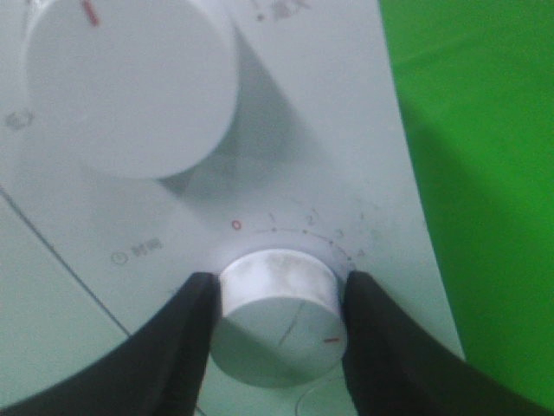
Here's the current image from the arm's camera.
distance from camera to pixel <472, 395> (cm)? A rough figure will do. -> 7cm
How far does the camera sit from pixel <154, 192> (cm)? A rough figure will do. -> 11cm
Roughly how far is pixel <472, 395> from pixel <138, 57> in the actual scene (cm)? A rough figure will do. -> 8cm
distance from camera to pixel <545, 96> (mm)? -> 322mm
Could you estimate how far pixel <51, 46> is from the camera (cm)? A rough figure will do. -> 7cm
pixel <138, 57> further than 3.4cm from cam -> Yes
